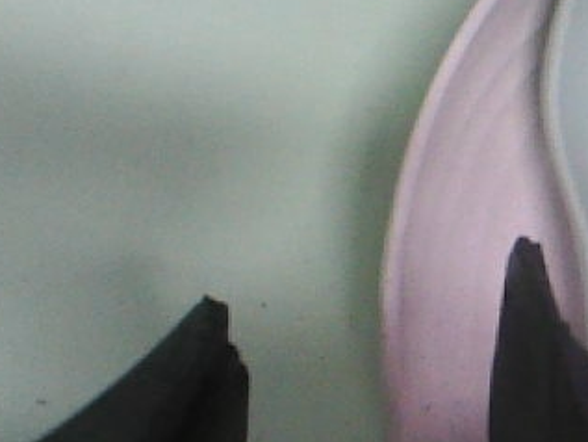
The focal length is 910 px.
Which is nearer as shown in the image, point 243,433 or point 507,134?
point 243,433

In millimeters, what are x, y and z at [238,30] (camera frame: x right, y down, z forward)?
(-11, -37, 178)

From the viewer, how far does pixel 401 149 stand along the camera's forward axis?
18.5 centimetres

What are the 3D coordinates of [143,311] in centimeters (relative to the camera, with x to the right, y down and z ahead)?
(-2.6, 1.6, 16.5)

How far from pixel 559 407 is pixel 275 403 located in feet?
0.257

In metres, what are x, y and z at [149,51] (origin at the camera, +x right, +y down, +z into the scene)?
(-0.027, -0.032, 0.172)

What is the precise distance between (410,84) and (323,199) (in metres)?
0.032

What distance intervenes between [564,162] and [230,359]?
0.316 ft

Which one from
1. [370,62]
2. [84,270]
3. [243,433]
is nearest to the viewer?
[243,433]

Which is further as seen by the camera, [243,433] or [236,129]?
[236,129]

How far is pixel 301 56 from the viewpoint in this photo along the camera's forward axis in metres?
0.181

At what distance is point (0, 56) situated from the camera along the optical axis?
0.537 feet

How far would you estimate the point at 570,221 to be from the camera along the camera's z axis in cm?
18.3

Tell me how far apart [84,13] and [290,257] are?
0.058 metres

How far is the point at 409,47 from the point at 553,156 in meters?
0.038

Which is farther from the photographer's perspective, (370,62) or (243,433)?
(370,62)

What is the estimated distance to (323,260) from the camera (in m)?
0.176

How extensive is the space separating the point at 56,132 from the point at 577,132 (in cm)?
10.3

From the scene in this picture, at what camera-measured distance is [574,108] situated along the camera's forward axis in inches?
7.30

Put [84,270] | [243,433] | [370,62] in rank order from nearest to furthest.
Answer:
[243,433]
[84,270]
[370,62]

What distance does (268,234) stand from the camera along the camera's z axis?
17.4 cm

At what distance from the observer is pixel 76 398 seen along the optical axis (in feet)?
0.525

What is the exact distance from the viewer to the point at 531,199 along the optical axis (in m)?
0.189
